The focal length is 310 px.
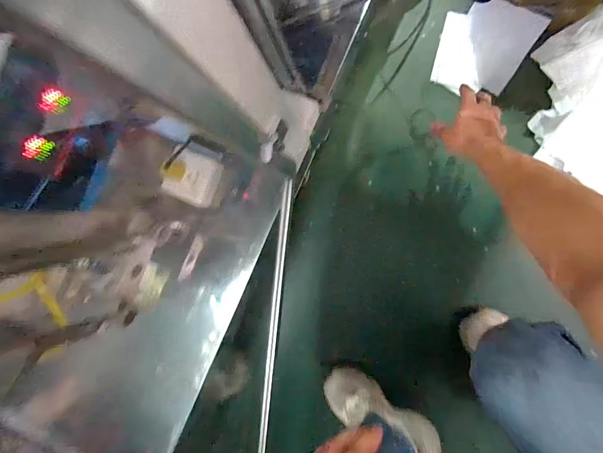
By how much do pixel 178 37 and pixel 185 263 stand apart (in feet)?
1.923

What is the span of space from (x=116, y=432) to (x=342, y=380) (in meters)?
0.520

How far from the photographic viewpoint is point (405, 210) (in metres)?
0.767

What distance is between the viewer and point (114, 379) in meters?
0.875

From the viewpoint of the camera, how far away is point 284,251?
1.843 feet

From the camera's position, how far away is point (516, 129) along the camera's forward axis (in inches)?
27.93

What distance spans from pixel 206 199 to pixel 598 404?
1.937 ft

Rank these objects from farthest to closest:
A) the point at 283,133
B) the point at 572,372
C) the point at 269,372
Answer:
the point at 269,372, the point at 283,133, the point at 572,372

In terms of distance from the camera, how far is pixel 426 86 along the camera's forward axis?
0.730 meters

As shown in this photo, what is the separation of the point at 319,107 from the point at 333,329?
1.769 ft

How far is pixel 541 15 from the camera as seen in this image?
63.8cm

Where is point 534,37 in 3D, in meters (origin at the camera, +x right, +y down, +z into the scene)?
(0.490, -0.396, 0.657)

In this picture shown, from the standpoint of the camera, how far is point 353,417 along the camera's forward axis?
2.242 feet

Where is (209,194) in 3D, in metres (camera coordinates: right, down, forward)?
(-0.175, -0.061, 0.600)

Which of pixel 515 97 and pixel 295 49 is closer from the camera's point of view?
pixel 295 49

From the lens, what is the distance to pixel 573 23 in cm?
61.7

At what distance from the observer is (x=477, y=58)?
69.5 cm

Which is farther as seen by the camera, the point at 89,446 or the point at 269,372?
the point at 89,446

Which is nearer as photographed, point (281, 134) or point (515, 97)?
point (281, 134)

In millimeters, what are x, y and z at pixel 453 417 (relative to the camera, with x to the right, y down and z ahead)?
(332, 416, 676)

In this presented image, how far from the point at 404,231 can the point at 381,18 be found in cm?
48.7

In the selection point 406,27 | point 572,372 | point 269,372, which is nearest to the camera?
point 572,372

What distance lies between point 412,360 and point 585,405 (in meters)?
0.481
